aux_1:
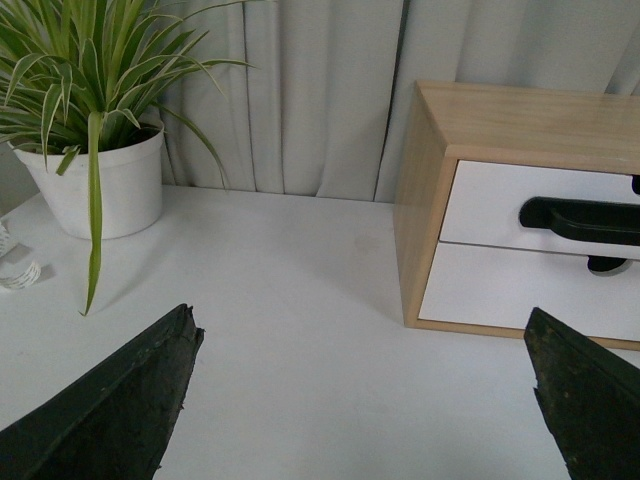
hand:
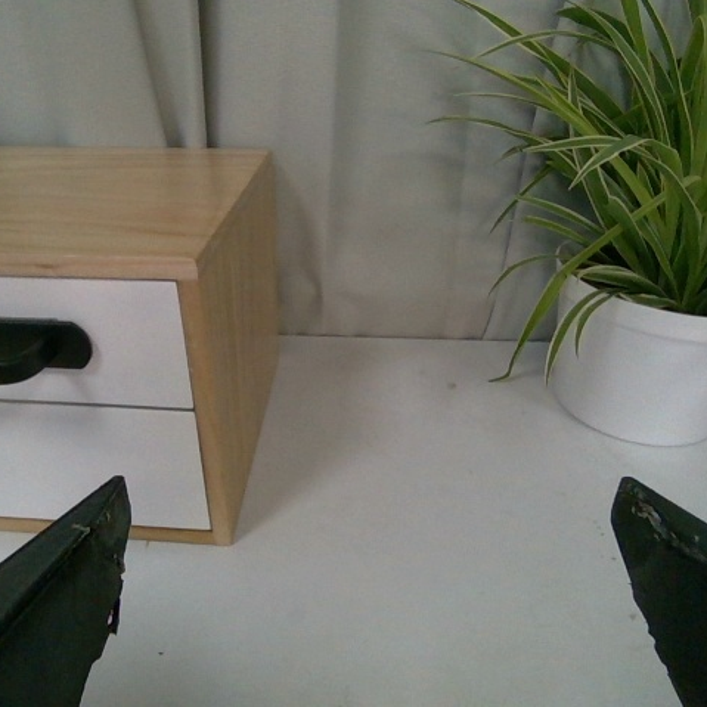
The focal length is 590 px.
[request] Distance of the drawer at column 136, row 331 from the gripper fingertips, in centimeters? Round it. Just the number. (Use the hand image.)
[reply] 23
